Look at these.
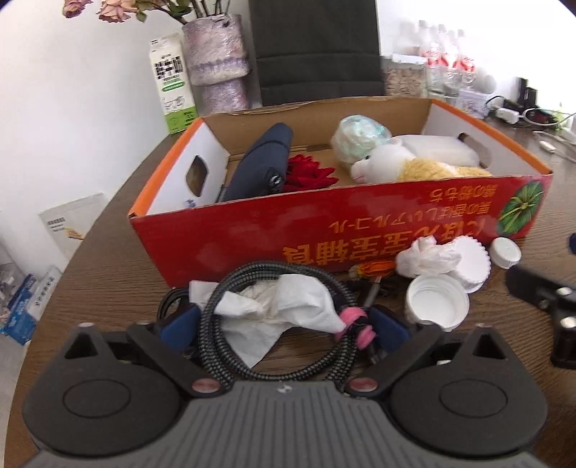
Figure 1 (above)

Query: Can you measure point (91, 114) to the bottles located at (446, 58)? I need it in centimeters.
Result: 97.5
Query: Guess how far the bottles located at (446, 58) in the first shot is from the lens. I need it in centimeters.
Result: 45.9
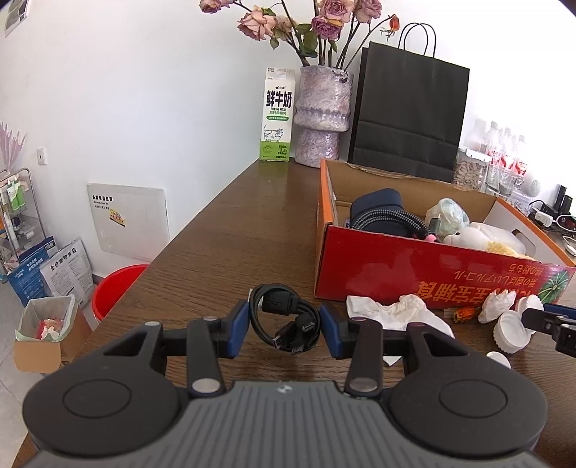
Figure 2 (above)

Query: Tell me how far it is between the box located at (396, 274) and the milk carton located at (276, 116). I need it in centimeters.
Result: 51.2
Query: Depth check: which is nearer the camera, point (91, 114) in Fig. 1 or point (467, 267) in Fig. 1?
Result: point (467, 267) in Fig. 1
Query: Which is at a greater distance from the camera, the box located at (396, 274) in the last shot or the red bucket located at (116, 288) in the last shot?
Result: red bucket
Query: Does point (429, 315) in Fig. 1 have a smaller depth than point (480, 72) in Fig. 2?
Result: yes
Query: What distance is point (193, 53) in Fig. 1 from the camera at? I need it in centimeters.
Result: 41.9
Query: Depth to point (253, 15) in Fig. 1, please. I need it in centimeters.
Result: 38.3
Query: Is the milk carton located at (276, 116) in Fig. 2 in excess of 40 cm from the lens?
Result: yes
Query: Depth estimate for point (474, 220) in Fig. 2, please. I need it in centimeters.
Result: 39.5
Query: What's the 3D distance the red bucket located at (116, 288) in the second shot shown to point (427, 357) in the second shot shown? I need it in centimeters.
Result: 105.2
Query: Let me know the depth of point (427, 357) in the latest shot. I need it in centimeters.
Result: 6.9
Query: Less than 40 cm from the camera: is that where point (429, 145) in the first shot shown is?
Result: yes
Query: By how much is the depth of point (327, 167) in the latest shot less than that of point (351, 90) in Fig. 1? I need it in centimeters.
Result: 9.1
